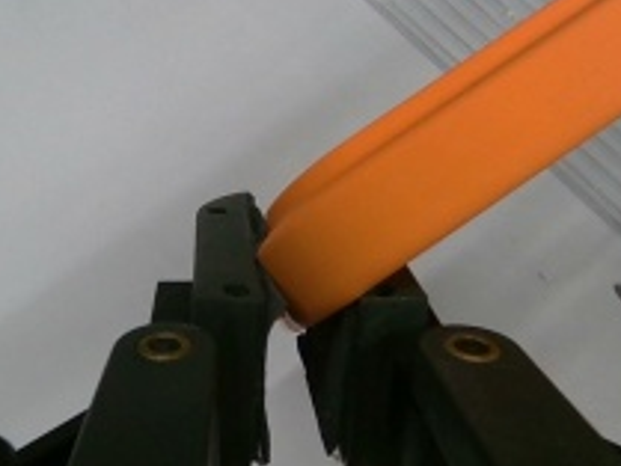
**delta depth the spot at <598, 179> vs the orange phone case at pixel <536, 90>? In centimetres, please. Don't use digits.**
twenty-one centimetres

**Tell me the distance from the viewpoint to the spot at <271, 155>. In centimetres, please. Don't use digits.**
twenty-eight centimetres

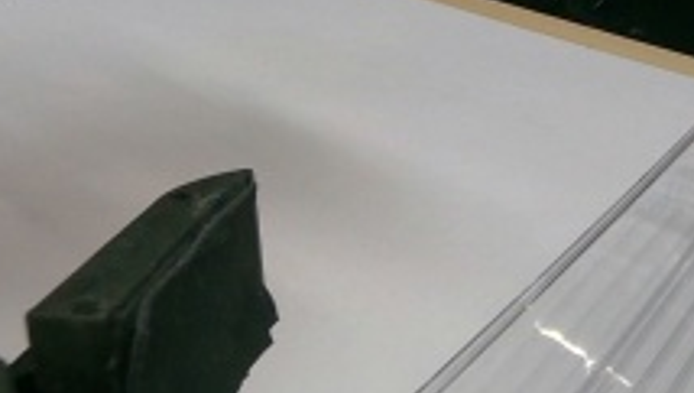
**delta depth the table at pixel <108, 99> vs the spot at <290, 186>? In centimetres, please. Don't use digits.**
nine centimetres

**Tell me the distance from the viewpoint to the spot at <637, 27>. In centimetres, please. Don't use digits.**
one hundred ninety-eight centimetres

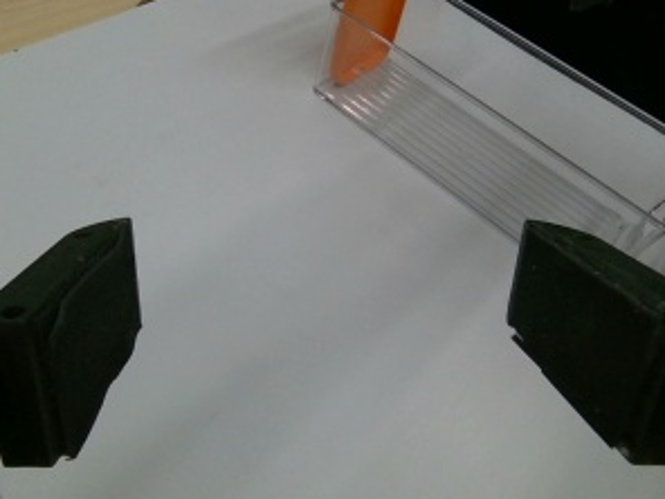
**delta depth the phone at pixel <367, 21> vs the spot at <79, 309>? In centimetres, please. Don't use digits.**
thirty centimetres

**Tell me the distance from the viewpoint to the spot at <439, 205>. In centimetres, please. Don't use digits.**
thirty-six centimetres

